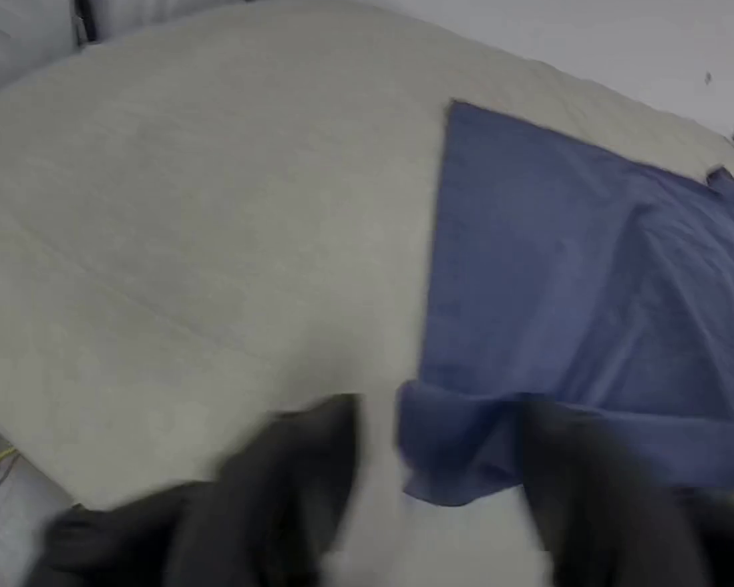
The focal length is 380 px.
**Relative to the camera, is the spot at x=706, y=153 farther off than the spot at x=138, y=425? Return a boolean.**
true

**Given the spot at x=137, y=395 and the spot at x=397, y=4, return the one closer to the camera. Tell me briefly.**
That would be the spot at x=137, y=395.

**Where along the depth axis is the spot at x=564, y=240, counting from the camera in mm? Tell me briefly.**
About 292 mm.

